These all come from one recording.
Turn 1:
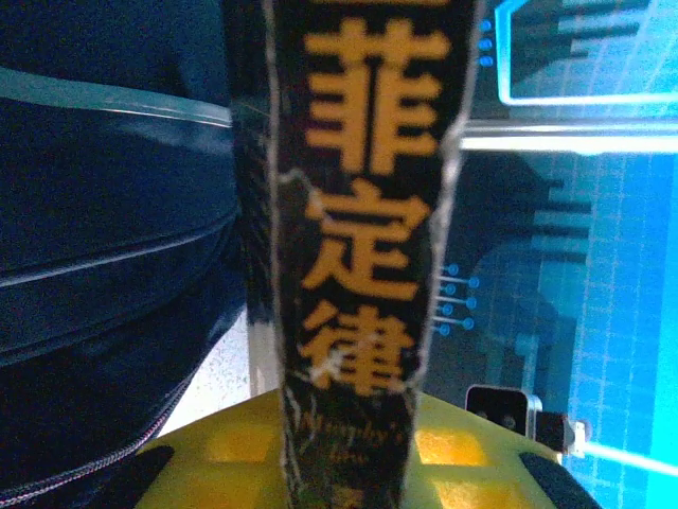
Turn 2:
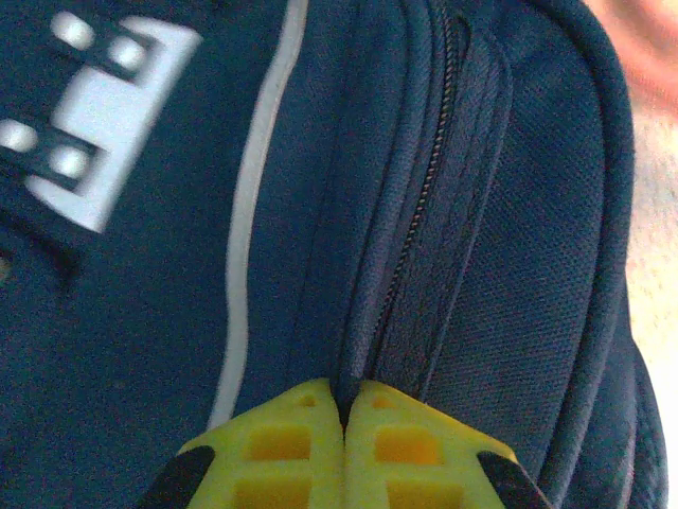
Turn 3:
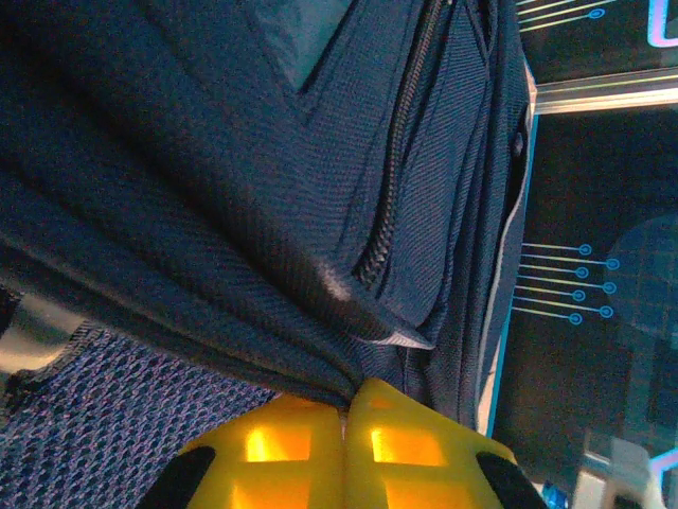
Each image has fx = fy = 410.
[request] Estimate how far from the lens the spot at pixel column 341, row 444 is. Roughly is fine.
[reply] Close to 65 mm.
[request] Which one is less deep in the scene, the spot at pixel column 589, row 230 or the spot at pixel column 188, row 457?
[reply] Looks like the spot at pixel column 188, row 457.
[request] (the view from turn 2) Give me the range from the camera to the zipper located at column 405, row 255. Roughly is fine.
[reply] Somewhere near 96 mm.
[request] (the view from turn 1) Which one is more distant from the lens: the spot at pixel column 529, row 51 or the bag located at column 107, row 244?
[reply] The spot at pixel column 529, row 51 is further.
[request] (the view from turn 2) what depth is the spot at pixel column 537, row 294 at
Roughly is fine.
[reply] Maybe 97 mm.
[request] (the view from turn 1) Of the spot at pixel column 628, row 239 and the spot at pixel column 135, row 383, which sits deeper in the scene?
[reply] Farther: the spot at pixel column 628, row 239
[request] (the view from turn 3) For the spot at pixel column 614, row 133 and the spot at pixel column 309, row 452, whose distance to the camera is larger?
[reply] The spot at pixel column 614, row 133 is further.
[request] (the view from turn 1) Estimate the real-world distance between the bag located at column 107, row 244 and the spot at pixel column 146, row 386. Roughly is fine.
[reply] Close to 67 mm.
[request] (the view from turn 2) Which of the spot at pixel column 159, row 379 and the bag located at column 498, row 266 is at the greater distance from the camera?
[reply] The spot at pixel column 159, row 379 is the more distant one.
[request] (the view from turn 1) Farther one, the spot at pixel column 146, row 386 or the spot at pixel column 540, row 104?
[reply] The spot at pixel column 540, row 104 is further.
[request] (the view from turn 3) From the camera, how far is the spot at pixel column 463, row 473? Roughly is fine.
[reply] 57 mm or so.
